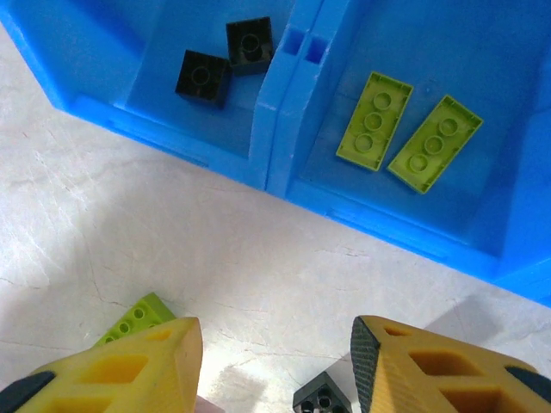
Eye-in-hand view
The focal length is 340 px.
The gripper should back off from the lime-green lego at x=385, y=95; which way should it move sideways? Left.
In the photo, is the lime-green lego at x=385, y=95 further right or further left than the green brick at x=148, y=313? Right.
Which direction in the image, down or up, should the green brick at x=148, y=313 be moved toward the lime-green lego at x=385, y=95? Up.
